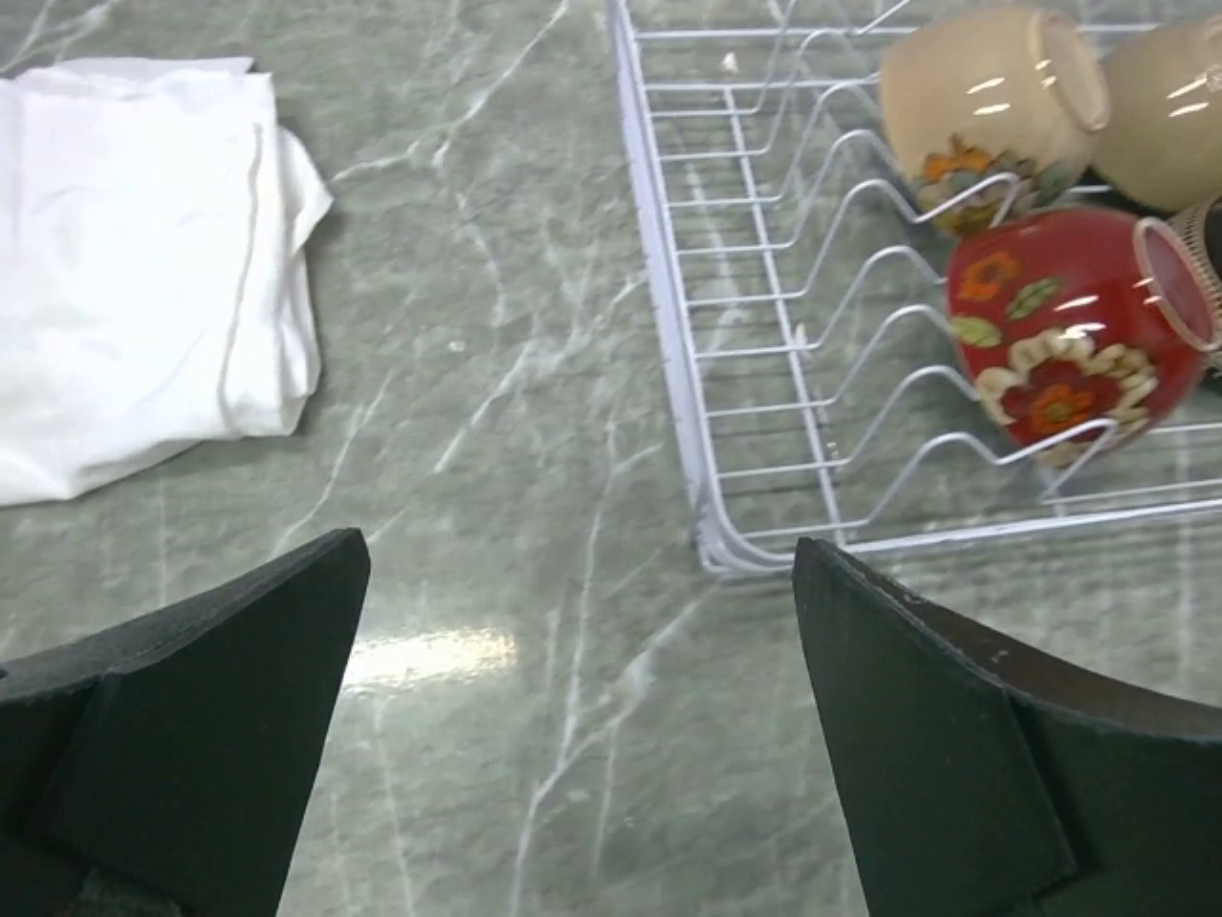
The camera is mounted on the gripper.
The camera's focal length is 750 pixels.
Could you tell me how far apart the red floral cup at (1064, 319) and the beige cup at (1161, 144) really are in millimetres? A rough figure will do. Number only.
202
